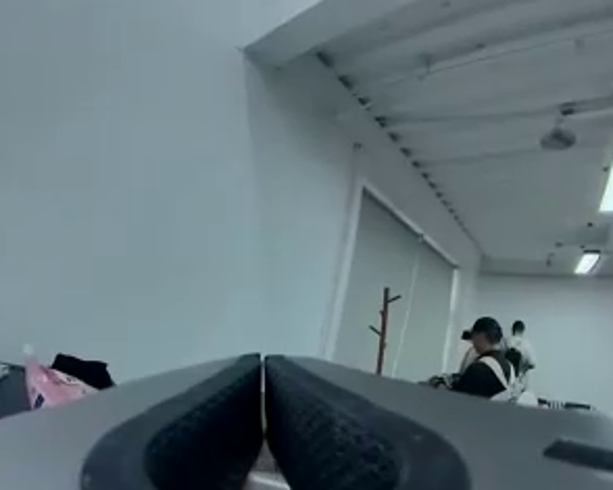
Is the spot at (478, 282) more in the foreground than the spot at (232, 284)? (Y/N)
N
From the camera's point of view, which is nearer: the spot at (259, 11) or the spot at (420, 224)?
The nearer one is the spot at (259, 11).
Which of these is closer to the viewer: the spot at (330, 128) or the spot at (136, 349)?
The spot at (136, 349), I think.
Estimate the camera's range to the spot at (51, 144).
About 3.0 feet.
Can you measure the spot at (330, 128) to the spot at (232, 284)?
My estimate is 4.5 feet.
